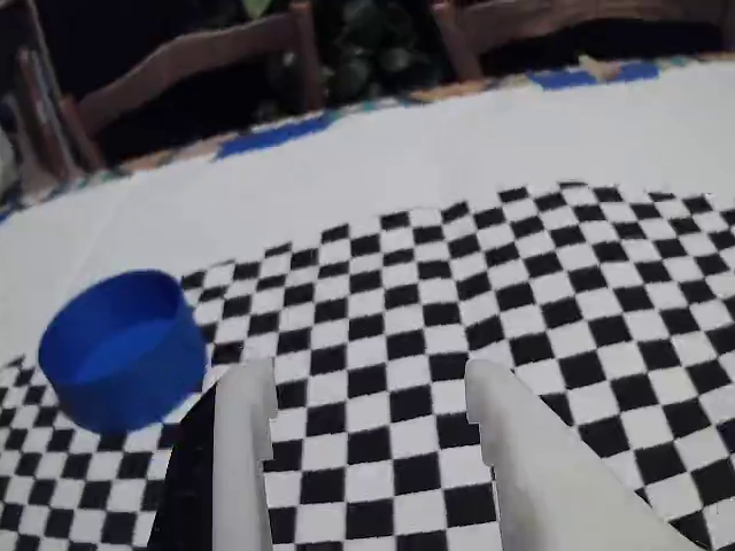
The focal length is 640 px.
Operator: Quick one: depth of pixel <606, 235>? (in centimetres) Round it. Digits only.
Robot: 36
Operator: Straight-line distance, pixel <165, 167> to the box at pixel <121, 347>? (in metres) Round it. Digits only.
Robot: 0.28
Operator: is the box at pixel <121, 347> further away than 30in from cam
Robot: no
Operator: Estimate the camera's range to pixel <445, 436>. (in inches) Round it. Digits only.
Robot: 10
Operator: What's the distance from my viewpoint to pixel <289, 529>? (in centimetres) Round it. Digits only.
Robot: 23
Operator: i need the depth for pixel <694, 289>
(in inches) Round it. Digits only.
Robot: 12
